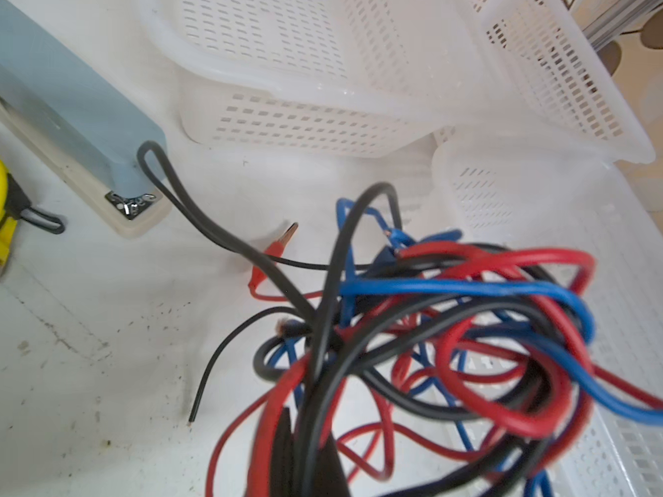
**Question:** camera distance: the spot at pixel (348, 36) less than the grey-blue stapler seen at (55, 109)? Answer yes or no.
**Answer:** No

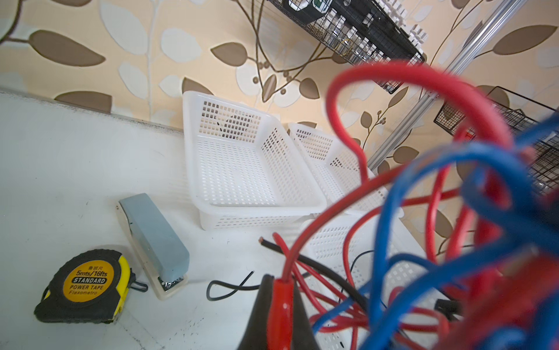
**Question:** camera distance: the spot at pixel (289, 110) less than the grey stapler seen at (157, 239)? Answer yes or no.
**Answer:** No

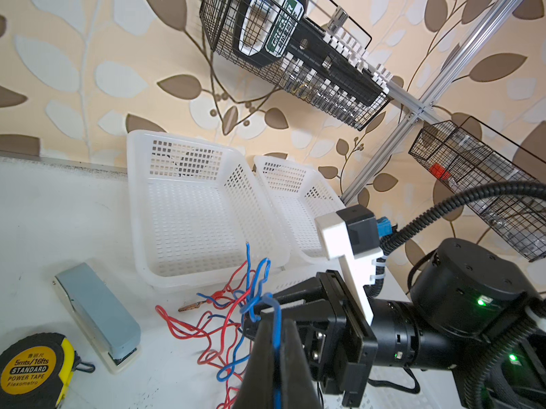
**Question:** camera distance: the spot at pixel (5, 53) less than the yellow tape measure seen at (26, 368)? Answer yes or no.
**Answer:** No

